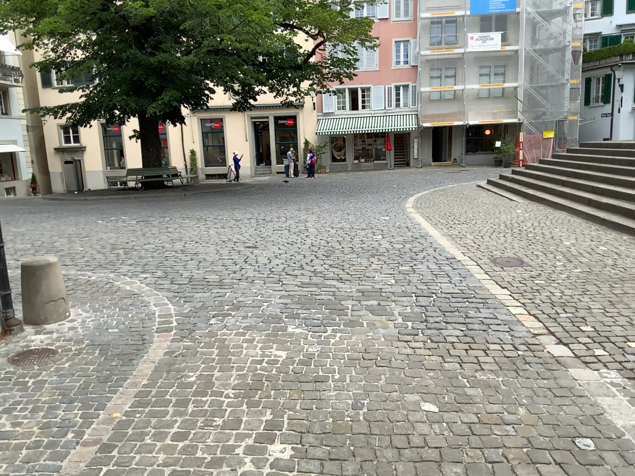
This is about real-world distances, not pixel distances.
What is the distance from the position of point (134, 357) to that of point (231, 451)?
1292 mm

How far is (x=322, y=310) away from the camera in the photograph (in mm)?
4375

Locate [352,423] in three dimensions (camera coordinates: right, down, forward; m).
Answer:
(0.20, 0.92, 2.62)

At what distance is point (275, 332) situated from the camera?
151 inches

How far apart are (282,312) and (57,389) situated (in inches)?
71.5

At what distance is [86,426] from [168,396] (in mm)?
448

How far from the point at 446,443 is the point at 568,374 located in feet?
3.81

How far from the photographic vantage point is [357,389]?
298cm

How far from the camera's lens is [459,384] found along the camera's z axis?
305 centimetres

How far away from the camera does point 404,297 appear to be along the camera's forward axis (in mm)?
4730

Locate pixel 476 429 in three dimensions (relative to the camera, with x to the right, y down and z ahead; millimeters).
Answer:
(796, 926, 2557)

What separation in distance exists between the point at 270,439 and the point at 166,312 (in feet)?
6.70

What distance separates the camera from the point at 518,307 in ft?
14.4

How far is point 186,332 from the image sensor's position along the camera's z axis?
382cm

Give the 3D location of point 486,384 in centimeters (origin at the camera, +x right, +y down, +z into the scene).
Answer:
(100, 84, 304)

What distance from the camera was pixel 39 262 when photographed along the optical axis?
3891 millimetres

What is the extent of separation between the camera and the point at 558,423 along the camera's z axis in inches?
102
